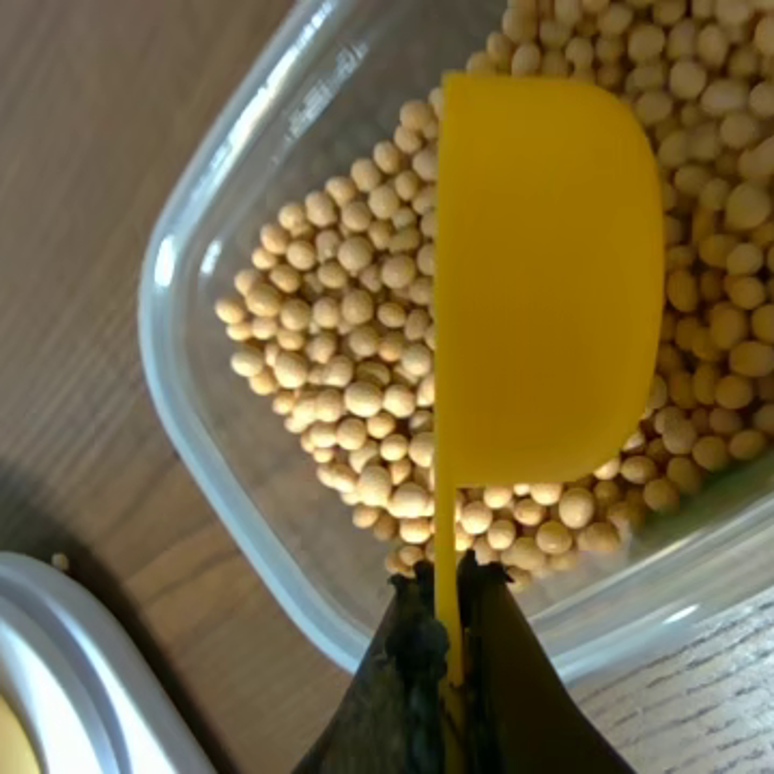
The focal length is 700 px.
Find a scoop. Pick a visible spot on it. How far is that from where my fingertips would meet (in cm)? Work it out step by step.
Where the fingertips would meet: pixel (430, 639), depth ≈ 9.5 cm
Scoop: pixel (551, 201), depth ≈ 9.4 cm
Forward = object depth - fingertip depth = 9.4 - 9.5 = -0.1 cm
Right of the fingertips ≈ 1.6 cm
Down from the fingertips ≈ -5.9 cm
Total distance = √(forward² + right² + down²) = √((-0.1)² + 1.6² + (-5.9)²) = 6.1 cm
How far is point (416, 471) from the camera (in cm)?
15.0
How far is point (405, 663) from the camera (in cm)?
7.0
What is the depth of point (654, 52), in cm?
12.4
